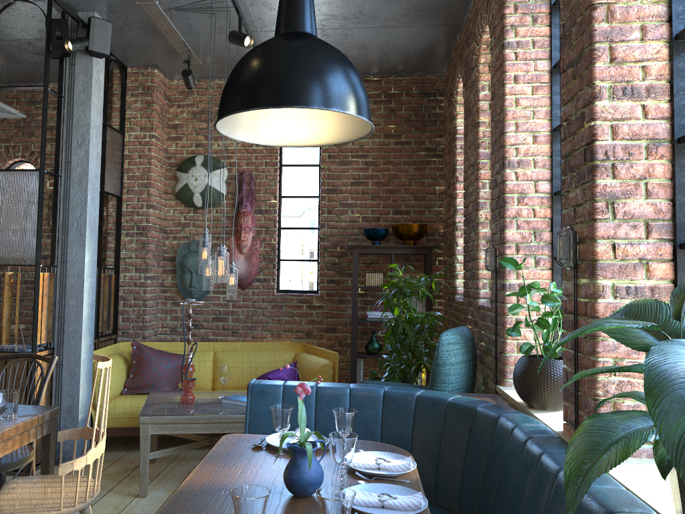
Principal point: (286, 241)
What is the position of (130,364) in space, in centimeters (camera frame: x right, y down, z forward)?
(-135, 106, 510)

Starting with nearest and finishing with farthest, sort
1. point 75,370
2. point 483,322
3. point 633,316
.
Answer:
1. point 633,316
2. point 483,322
3. point 75,370

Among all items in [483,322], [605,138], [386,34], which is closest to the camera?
[605,138]

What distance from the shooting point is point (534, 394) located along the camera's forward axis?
8.30ft

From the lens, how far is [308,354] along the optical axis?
5257 mm

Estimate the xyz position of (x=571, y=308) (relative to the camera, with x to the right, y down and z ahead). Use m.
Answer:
(1.03, 0.24, 2.13)

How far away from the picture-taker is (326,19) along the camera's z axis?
4450 mm

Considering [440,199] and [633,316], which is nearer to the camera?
[633,316]

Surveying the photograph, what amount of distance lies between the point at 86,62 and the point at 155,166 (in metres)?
1.33

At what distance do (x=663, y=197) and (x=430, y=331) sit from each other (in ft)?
8.85

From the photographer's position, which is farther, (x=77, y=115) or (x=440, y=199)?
(x=440, y=199)

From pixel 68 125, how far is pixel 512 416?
3.57 metres

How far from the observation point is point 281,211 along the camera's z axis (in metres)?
5.80

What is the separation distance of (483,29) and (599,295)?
2.41m

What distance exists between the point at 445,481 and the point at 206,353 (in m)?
3.03

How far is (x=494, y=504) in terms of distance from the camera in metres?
2.26

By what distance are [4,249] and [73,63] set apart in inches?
57.4

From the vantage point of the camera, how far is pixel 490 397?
2978mm

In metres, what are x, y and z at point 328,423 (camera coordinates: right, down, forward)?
(0.21, 0.91, 2.94)

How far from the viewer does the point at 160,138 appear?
5667mm

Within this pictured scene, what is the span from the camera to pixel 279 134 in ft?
7.25

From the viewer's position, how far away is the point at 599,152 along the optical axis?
1.95m

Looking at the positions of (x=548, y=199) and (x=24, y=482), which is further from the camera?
(x=548, y=199)
